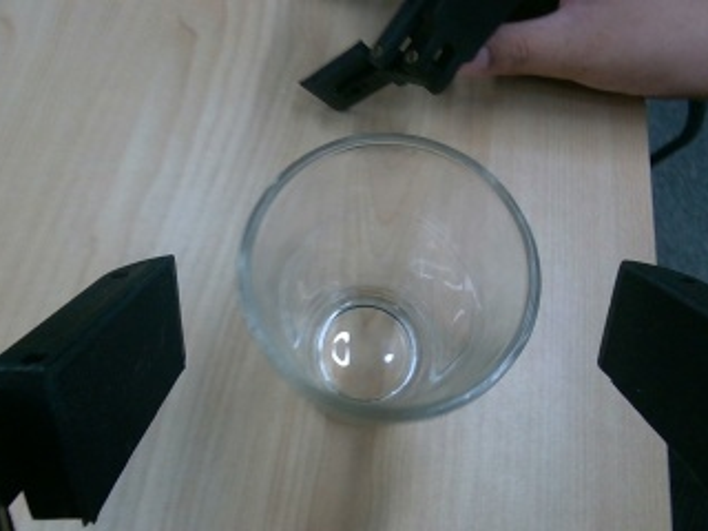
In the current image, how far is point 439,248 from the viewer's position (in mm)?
143

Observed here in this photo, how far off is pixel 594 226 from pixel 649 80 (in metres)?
0.069

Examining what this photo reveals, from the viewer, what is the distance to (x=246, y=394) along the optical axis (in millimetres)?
194

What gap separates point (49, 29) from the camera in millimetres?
258

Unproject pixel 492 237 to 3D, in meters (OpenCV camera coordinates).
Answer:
(0.033, -0.007, 0.116)

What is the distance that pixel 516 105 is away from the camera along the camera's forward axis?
9.71 inches

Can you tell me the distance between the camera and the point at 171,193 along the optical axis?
0.738 feet

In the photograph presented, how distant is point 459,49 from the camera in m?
0.189

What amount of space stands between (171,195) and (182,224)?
0.054ft

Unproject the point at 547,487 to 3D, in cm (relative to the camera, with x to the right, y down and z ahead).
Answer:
(7.5, 8.6, 18.5)

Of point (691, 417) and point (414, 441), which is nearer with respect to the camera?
point (691, 417)

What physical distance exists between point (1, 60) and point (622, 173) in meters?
0.326

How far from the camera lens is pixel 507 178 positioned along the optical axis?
232mm

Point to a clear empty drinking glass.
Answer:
[388, 275]

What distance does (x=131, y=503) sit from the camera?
0.588 feet

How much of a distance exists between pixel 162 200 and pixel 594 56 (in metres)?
0.204

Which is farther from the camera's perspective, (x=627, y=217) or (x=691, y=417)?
(x=627, y=217)

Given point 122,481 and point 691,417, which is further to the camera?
point 122,481
